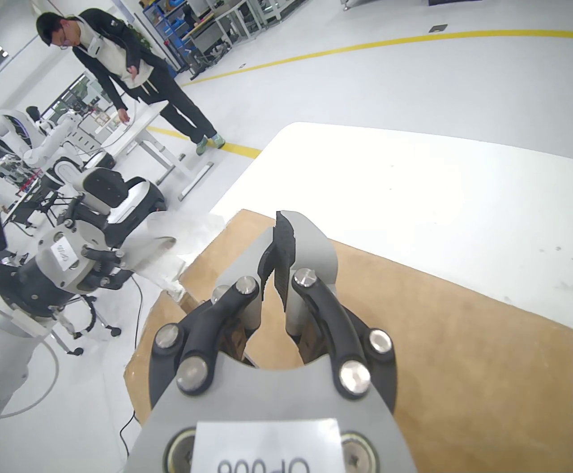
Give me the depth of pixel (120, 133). ~6.0 ft
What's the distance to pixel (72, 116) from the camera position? ~4.6 ft
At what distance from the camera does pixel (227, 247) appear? ~0.8 ft
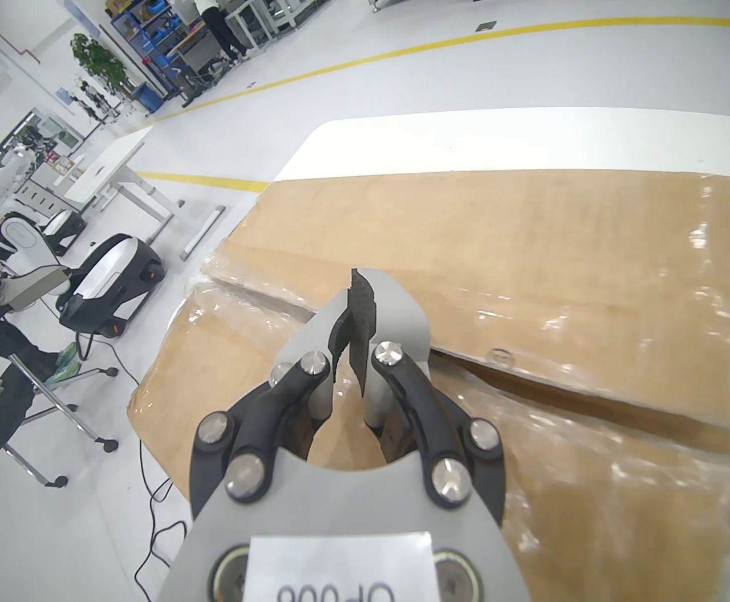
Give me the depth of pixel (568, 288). ~0.4 ft
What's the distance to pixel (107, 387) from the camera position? ~5.1 ft
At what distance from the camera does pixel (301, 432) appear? ~0.3 ft
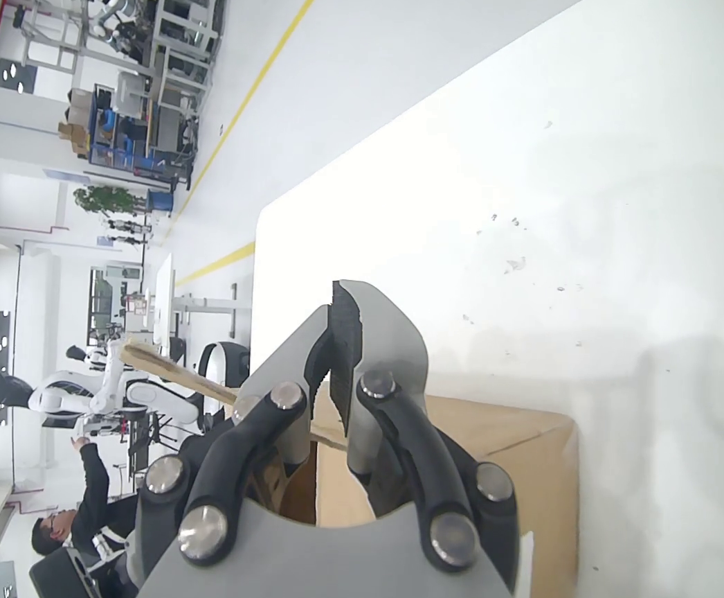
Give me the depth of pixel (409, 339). ~0.3 ft
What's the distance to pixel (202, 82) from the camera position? ~14.6 ft
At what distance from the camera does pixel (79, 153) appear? ~15.2 ft
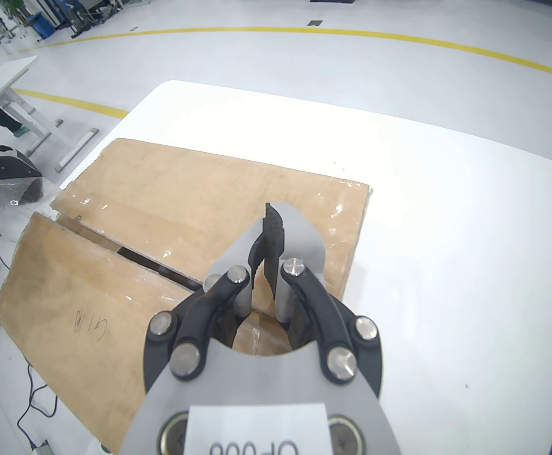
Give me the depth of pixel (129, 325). ~0.5 ft
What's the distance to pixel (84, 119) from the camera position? ~6.1 ft
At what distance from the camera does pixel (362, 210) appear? ~0.5 ft
